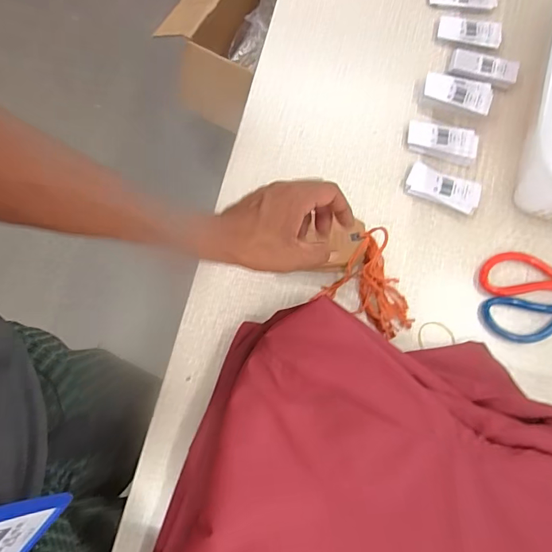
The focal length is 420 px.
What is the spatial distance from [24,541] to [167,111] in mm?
1312

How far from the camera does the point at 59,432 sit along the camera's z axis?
0.371 meters

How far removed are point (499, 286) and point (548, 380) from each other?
0.115m

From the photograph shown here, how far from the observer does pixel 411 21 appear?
59.1 centimetres

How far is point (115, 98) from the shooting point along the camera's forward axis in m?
1.432

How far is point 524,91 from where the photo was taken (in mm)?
567

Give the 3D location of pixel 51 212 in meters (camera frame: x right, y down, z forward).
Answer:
(-0.164, -0.047, 0.310)

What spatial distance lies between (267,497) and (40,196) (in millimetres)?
302

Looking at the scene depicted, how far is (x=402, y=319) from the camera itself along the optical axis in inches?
19.10

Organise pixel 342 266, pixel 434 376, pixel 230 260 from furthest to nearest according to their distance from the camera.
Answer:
pixel 342 266 → pixel 434 376 → pixel 230 260

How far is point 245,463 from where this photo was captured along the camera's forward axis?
1.240 ft

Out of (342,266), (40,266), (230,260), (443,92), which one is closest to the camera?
(230,260)

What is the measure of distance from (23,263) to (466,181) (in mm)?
1207

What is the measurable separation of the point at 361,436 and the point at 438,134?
1.259 feet

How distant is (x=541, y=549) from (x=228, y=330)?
0.345 metres

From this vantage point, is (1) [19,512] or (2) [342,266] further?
(2) [342,266]

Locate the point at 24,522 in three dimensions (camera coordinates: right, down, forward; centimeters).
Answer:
(-15.5, 15.2, 26.2)

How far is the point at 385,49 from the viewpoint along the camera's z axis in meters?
0.577

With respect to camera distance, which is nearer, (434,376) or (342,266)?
(434,376)

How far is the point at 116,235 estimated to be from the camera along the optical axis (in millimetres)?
338

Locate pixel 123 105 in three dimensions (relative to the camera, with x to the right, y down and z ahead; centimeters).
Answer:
(-51.7, -57.7, 143.3)

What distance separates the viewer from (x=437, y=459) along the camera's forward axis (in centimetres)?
36.8

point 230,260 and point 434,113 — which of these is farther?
point 434,113
